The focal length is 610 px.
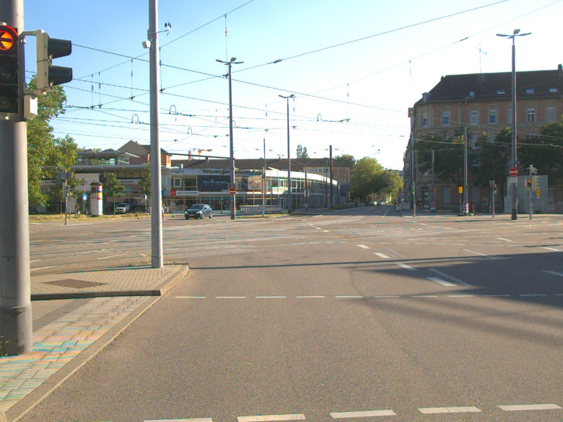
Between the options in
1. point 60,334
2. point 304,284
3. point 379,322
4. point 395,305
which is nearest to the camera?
point 60,334

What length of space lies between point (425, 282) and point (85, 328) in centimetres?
763

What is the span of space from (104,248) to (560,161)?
234 feet

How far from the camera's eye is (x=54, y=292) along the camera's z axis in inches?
395

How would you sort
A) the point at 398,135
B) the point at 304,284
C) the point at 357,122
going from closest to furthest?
1. the point at 304,284
2. the point at 357,122
3. the point at 398,135

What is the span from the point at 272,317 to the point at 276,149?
42.2 metres

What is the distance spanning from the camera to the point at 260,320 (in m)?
8.22

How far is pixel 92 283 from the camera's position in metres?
10.9

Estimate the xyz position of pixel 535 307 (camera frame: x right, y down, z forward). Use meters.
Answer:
(4.01, 1.45, 9.67)

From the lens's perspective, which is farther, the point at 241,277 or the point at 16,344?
the point at 241,277

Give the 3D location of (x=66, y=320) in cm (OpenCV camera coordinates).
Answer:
(-285, 138, 797)

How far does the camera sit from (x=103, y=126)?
30.5m

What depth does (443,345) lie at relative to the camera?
690cm

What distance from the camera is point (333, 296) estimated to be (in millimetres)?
10416

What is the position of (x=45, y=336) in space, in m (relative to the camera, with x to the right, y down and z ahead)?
(-2.71, 1.37, 6.89)

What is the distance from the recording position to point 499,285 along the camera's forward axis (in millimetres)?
12448

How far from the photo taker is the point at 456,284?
40.7 ft

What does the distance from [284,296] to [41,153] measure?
67.1 metres

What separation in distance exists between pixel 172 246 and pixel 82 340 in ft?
49.4

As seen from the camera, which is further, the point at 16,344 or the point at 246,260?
the point at 246,260

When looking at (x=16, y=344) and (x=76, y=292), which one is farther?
(x=76, y=292)

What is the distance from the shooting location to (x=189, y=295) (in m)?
10.3

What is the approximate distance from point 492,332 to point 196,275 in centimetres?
712
